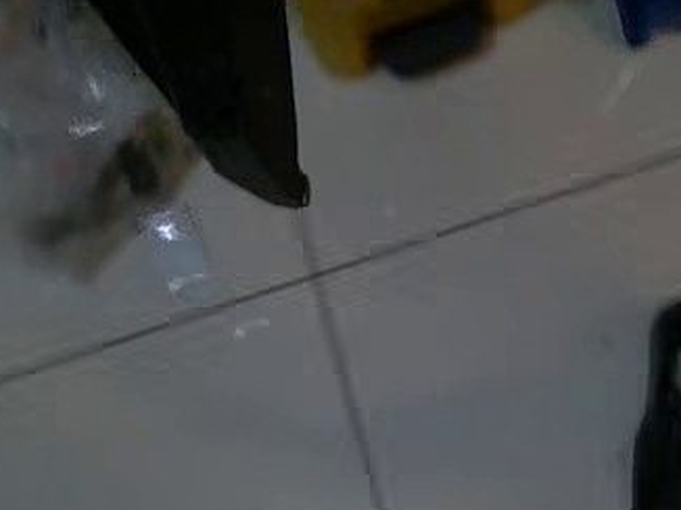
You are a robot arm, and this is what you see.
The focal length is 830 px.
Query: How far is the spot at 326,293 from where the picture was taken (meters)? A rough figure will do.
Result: Maybe 0.69 meters.
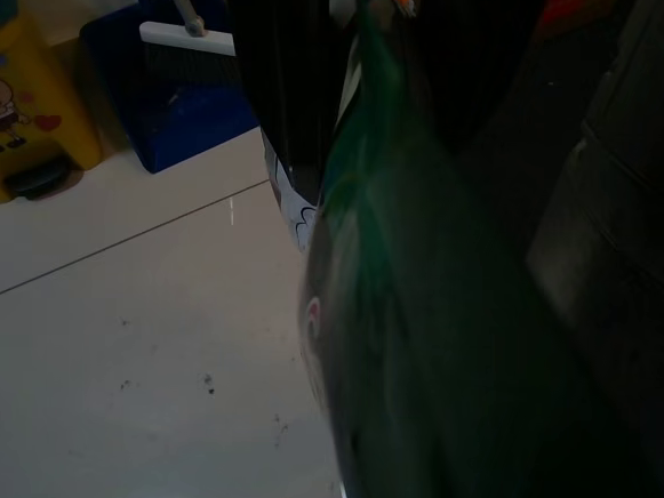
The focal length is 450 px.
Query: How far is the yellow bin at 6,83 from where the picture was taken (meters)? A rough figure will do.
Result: Maybe 0.55 meters.
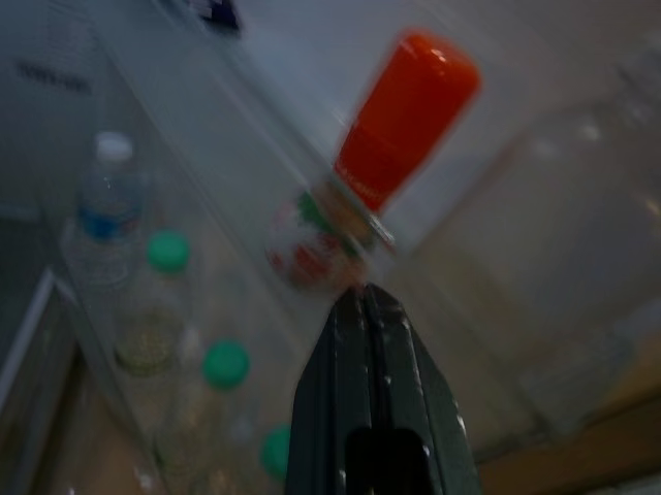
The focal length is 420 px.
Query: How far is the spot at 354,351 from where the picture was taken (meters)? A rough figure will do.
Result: Maybe 0.08 meters.
